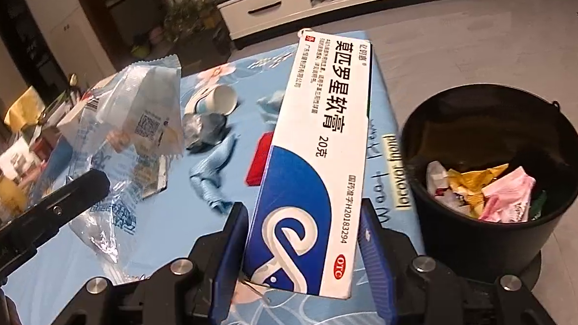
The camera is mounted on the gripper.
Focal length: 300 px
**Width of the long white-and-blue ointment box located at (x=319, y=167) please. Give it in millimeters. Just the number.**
39

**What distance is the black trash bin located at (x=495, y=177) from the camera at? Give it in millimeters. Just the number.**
368

